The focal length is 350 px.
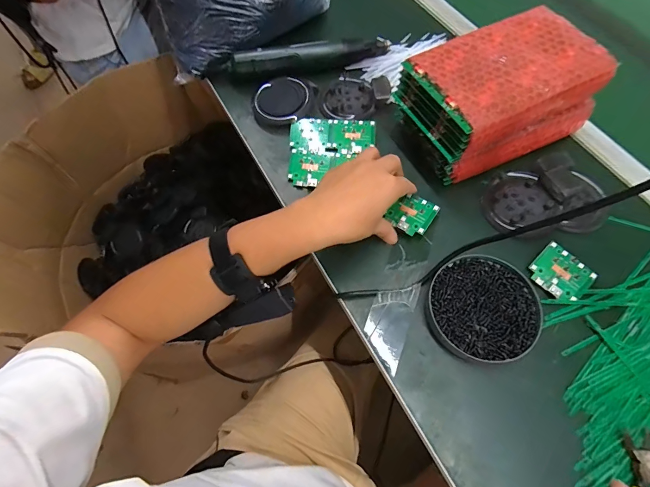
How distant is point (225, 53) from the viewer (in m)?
0.527

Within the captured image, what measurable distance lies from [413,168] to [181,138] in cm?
67.6

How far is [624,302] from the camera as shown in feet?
1.254

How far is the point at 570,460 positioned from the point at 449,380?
0.122 m

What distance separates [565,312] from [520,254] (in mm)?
76

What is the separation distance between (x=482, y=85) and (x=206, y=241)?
0.337 metres

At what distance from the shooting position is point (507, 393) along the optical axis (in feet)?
1.152

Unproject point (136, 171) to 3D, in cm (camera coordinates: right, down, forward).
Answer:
(-48.1, -18.4, 88.8)

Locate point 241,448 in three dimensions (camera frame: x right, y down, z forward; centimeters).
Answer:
(-11.6, 28.8, 48.8)

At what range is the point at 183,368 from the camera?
102.4 cm

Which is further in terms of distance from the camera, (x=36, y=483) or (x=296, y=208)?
(x=296, y=208)

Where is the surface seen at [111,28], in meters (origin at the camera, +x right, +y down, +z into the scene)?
(-0.490, -0.493, 0.798)

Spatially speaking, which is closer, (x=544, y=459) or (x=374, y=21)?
(x=544, y=459)

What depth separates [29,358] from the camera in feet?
0.899

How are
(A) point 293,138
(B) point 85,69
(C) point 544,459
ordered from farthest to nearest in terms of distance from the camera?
(B) point 85,69 > (A) point 293,138 > (C) point 544,459

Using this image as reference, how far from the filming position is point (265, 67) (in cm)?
51.6

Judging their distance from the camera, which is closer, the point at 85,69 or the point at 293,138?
the point at 293,138

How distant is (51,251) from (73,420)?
2.198 ft

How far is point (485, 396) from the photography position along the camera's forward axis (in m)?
0.350

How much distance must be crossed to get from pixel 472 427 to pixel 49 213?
0.890 m

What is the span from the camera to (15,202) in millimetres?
685

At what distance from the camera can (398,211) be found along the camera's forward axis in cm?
43.0

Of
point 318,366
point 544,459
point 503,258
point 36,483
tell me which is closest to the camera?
point 36,483
